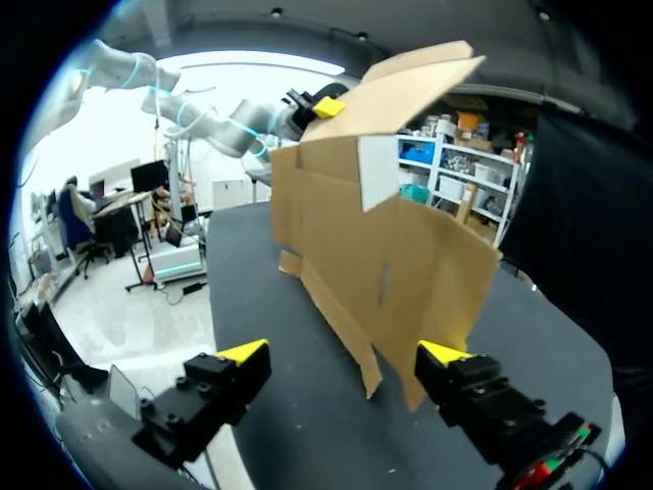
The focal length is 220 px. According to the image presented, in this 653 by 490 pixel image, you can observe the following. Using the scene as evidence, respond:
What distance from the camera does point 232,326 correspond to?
0.789ft

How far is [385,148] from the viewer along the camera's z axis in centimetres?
11.4

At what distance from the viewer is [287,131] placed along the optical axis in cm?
37.5

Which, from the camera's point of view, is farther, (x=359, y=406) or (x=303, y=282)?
(x=303, y=282)

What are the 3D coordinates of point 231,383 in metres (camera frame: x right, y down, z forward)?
(-0.041, 0.045, 0.063)

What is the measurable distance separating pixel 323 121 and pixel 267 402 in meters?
0.320

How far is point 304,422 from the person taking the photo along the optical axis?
15.1cm

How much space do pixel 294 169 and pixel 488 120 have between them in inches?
116.73

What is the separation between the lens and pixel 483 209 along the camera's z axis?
213.2 cm

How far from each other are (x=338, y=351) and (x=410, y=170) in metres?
3.457

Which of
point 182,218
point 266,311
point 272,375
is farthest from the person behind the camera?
point 182,218

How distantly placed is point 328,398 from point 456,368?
0.154 meters

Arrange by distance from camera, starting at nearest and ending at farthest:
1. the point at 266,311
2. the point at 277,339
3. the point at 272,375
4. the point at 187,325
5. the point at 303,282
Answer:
the point at 272,375 < the point at 277,339 < the point at 266,311 < the point at 303,282 < the point at 187,325

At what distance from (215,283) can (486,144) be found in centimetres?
278.4

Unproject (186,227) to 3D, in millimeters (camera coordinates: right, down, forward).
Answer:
(-1337, -306, 1473)

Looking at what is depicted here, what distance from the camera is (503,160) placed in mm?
1696

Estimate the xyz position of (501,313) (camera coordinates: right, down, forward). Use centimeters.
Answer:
(30.8, 9.9, 31.7)

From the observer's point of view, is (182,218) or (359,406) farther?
(182,218)

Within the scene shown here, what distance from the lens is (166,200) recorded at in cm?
158.1

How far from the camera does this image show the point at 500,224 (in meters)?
1.985

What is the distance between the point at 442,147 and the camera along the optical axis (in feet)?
7.900

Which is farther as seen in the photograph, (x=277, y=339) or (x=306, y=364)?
(x=277, y=339)
